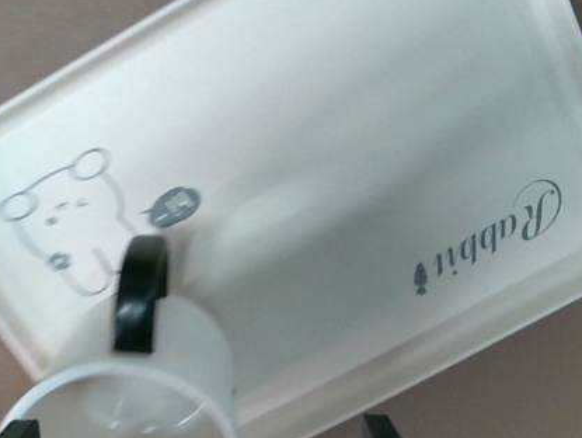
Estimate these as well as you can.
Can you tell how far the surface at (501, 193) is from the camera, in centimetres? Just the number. 28.1
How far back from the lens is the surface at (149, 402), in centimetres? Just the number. 27.9
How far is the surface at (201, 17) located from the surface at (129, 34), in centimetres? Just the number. 3.3
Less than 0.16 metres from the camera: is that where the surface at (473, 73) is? No.
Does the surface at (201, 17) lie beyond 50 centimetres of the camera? No.
